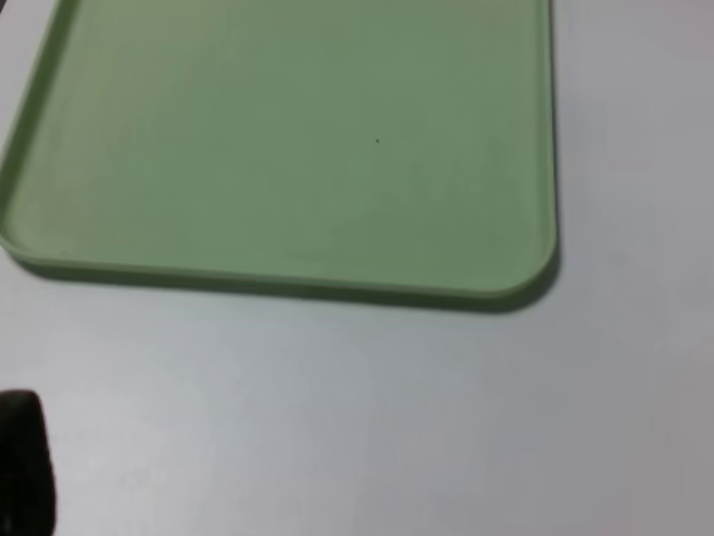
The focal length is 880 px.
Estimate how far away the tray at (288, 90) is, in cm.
44.9
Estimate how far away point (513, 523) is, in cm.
34.1
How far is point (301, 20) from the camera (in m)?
0.484
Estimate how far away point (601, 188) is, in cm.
42.5
